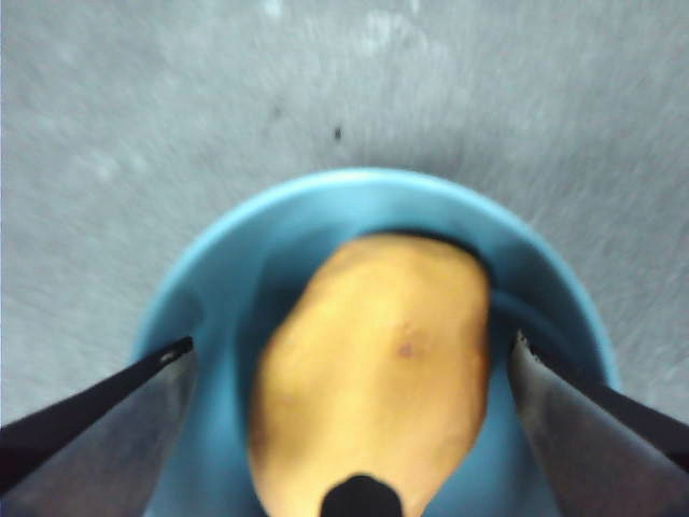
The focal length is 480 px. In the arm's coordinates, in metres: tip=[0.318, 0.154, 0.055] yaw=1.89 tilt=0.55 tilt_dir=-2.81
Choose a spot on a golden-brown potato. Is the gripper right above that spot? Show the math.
Golden-brown potato: at (371, 367)
Going straight down, the gripper lands at: (352, 350)
Offset right in the picture ≈ 0.005 m
Offset up in the picture ≈ -0.004 m
Picture right, in the arm's axes = (cos(yaw), sin(yaw)) = (cos(1.89), sin(1.89)) = (-0.314, 0.949)
Picture up, in the arm's axes = (-sin(yaw), cos(yaw)) = (-0.949, -0.314)
Move = offset right × picture right + offset up × picture up = 0.005 × (-0.314, 0.949) + (-0.004) × (-0.949, -0.314) = (0.002, 0.006) m
Target = tip + move = (0.318, 0.154) + (0.002, 0.006) = (0.320, 0.160) m
Length of the move = √(0.002² + 0.006²) = 0.006 m
Lined up (within 0.02 m)? 0.006 < 0.02, so yes
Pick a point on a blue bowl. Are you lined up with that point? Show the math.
Blue bowl: at (216, 312)
Going straight down, the gripper lands at: (352, 350)
Offset right in the picture ≈ -0.040 m
Offset up in the picture ≈ 0.010 m
Picture right, in the arm's axes = (cos(yaw), sin(yaw)) = (cos(1.89), sin(1.89)) = (-0.314, 0.949)
Picture up, in the arm's axes = (-sin(yaw), cos(yaw)) = (-0.949, -0.314)
Move = offset right × picture right + offset up × picture up = -0.040 × (-0.314, 0.949) + 0.010 × (-0.949, -0.314) = (0.003, -0.041) m
Target = tip + move = (0.318, 0.154) + (0.003, -0.041) = (0.321, 0.113) m
Length of the move = √(0.003² + (-0.041)²) = 0.041 m
Lined up (within 0.02 m)? 0.041 ≥ 0.02, so no
